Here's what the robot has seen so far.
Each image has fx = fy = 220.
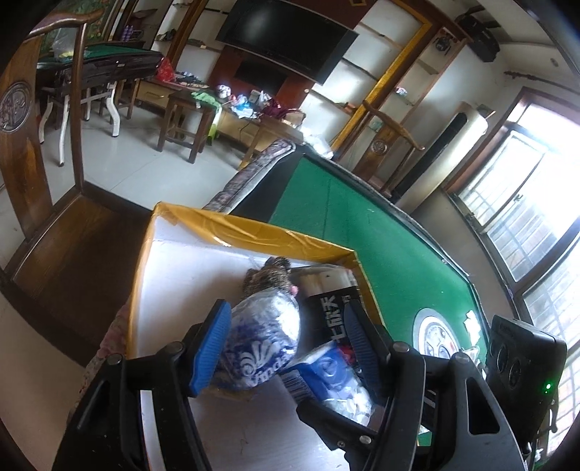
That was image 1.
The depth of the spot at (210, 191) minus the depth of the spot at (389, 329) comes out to 1.1 m.
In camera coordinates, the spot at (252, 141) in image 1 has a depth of 1.7 m.
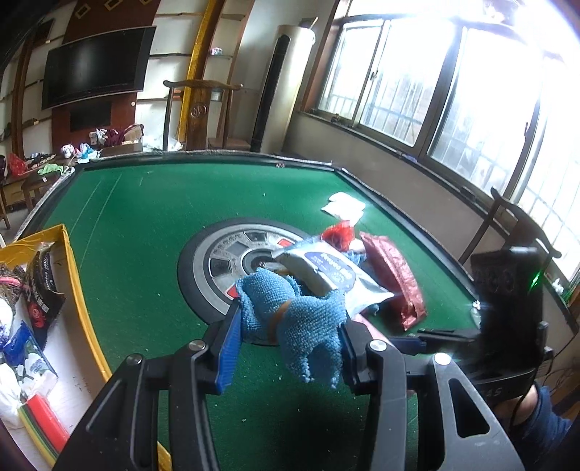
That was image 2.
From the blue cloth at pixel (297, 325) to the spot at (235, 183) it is 0.4 m.
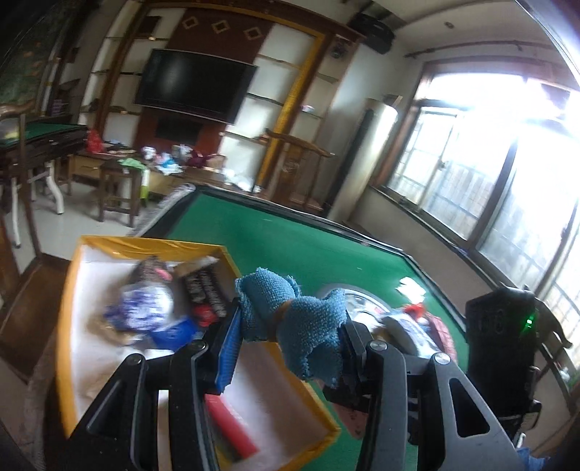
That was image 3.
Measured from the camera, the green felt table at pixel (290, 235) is 0.6 m away.
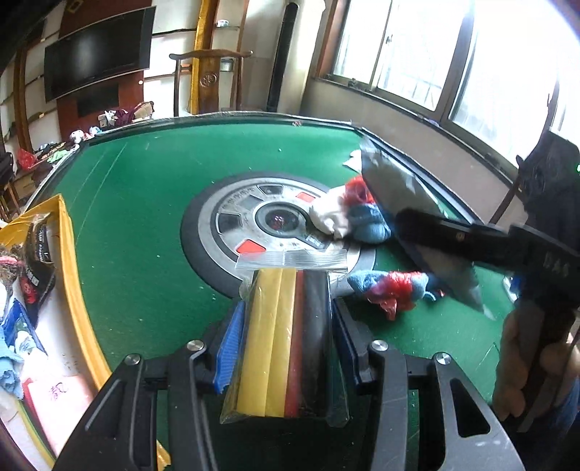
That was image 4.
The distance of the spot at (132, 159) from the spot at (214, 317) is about 0.4 m.
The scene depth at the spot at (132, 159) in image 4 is 0.3 m.
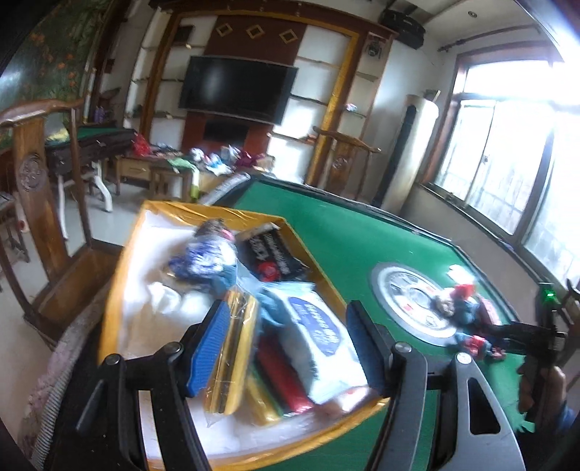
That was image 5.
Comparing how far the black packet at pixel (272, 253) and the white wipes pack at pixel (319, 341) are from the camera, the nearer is the white wipes pack.
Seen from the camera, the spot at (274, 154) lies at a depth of 2.4 m.
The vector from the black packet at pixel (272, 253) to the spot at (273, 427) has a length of 0.2 m.
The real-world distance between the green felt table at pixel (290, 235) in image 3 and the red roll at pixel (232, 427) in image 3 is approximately 0.5 m.
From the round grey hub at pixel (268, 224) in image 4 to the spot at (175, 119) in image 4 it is 0.5 m.
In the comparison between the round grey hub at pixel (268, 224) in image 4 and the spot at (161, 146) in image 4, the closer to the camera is the round grey hub at pixel (268, 224) in image 4.
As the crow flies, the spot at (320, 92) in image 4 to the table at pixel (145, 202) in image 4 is 2.1 m.
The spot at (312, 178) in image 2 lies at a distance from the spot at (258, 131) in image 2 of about 1.6 m.
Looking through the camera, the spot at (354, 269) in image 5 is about 0.4 m away.
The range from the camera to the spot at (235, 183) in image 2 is 0.5 m.
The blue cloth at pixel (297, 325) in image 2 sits 0.1 m from the camera.
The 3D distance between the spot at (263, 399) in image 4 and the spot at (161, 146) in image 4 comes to 0.5 m.
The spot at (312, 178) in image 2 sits 0.6 m from the camera.
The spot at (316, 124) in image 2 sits 1.8 m from the camera.
